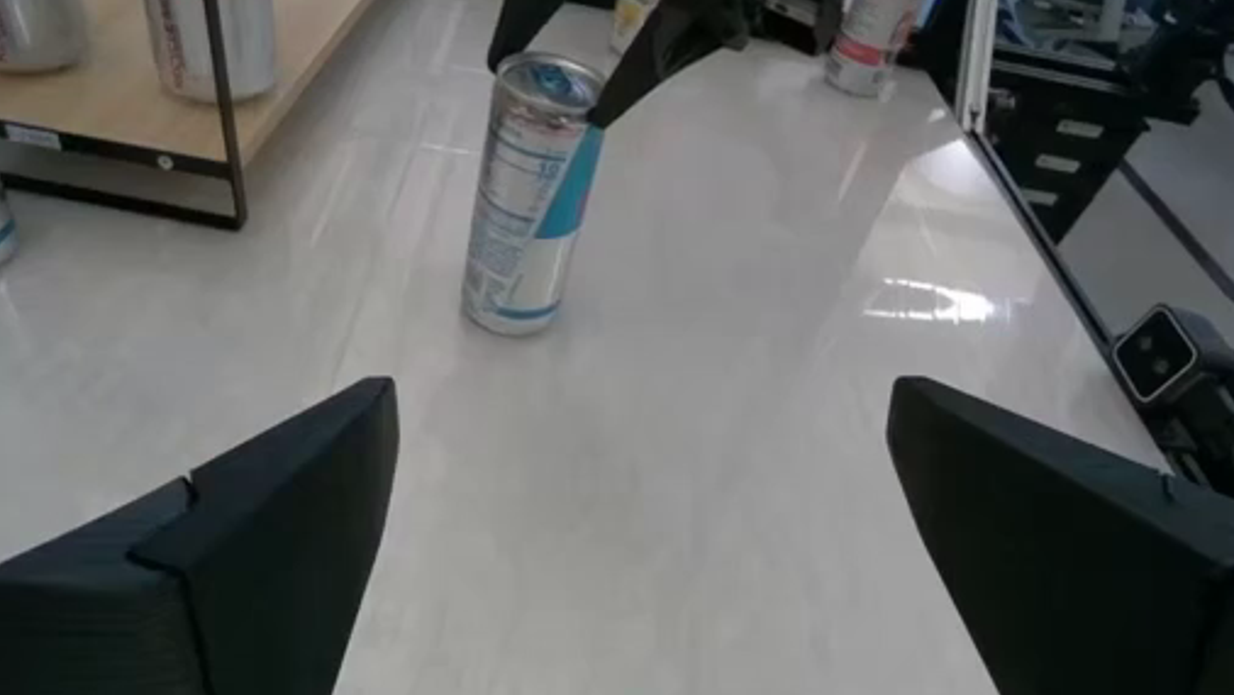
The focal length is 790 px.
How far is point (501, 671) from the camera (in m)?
0.29
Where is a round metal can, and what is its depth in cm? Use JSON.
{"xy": [542, 142], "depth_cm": 34.8}
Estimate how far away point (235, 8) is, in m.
0.41
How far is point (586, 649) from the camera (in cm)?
30.5
